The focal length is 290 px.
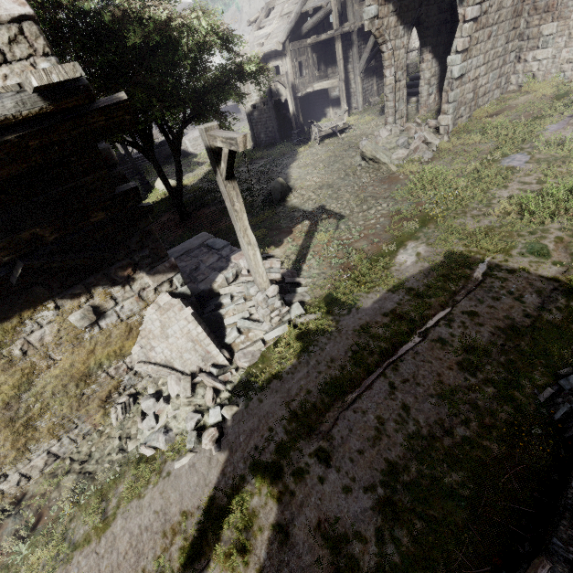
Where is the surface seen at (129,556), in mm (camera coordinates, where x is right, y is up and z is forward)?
(-2518, -4314, 4700)

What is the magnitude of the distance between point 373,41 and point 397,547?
27.1 metres

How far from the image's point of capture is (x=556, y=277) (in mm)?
6113

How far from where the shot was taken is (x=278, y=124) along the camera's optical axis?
2348 centimetres

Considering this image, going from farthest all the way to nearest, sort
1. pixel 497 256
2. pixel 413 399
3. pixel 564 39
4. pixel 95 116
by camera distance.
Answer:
1. pixel 564 39
2. pixel 497 256
3. pixel 413 399
4. pixel 95 116

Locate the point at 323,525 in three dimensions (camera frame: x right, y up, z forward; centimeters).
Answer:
(53, -350, 427)

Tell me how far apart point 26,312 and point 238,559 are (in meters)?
5.47

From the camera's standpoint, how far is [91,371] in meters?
6.46

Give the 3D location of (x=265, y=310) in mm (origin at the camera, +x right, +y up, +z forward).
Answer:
(-512, -572, 7117)

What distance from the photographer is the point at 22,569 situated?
16.9 feet

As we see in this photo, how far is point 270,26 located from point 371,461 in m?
27.7

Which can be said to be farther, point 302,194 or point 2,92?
point 302,194

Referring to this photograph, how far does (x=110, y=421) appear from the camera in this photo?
698cm

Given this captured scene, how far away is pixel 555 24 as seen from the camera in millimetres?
12163

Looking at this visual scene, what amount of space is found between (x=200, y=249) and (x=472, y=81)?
13.4 meters

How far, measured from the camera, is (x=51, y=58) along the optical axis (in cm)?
454

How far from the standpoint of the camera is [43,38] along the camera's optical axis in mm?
4437

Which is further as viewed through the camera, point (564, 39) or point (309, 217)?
point (564, 39)

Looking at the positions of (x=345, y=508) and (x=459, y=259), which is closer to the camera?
(x=345, y=508)

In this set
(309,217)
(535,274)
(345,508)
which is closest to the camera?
(345,508)

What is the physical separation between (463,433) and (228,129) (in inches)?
613

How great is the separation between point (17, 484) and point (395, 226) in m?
11.5

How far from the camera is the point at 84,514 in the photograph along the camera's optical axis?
544cm
